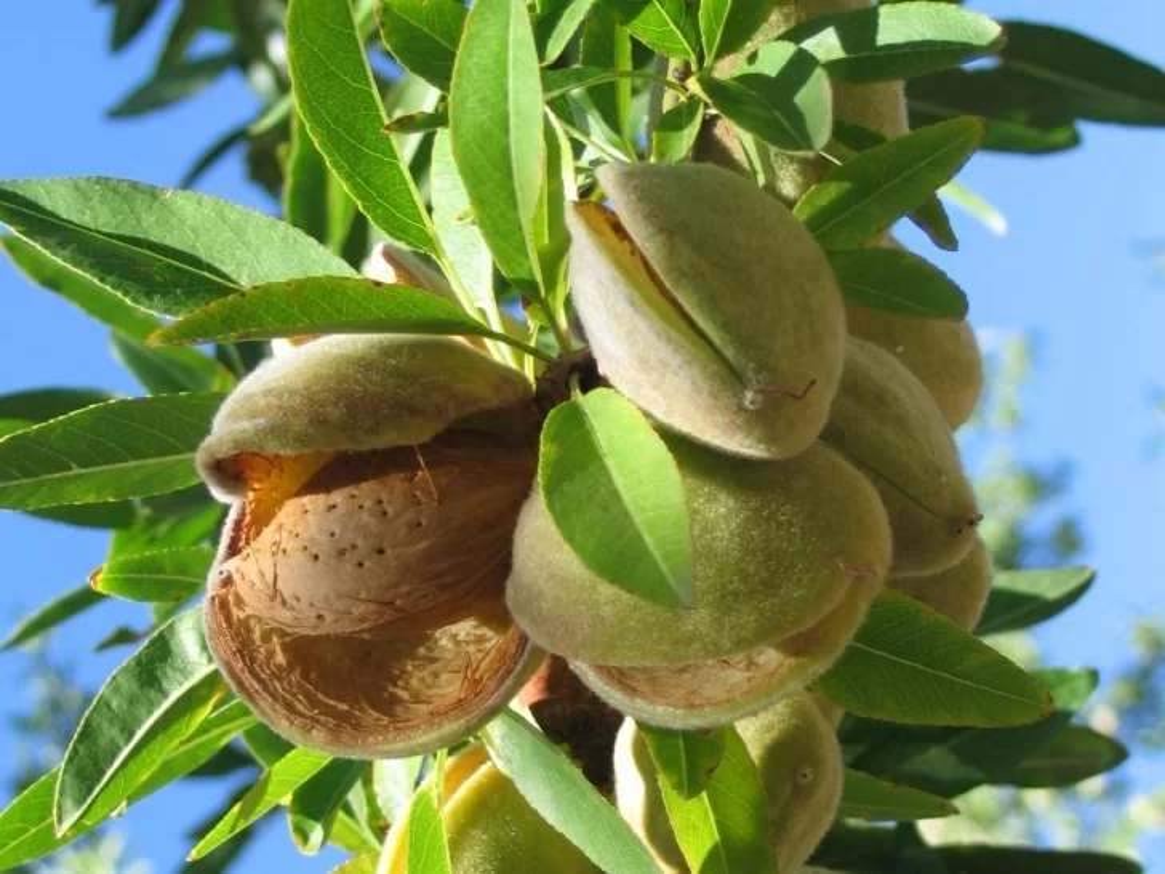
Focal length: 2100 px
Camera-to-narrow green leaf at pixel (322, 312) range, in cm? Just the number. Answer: 23.5
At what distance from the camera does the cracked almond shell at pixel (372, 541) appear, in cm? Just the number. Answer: 24.1
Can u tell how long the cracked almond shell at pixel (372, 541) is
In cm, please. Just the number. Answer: 4.9
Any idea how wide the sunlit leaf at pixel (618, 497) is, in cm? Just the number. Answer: 1.4
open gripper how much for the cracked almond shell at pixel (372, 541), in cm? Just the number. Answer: 3.3
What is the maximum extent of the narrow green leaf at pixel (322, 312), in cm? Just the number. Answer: 3.8
